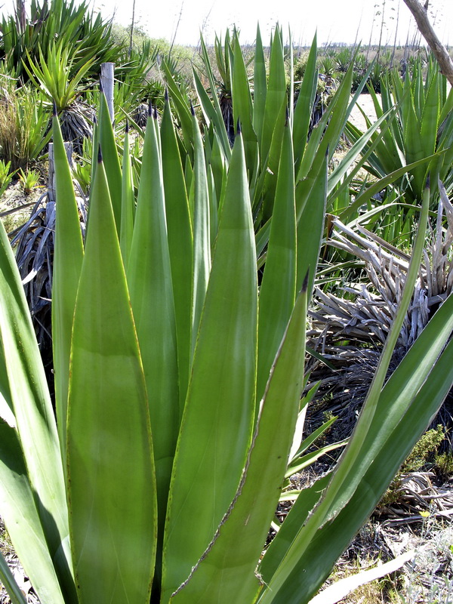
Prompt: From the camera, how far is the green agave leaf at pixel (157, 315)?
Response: 171.4 centimeters

